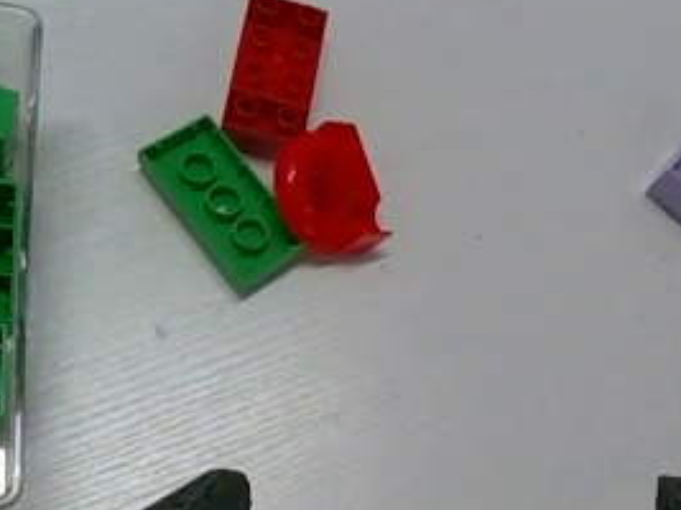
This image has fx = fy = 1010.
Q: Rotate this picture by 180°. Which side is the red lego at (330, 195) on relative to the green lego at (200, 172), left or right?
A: left
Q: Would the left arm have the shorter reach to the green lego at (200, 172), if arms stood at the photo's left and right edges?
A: yes
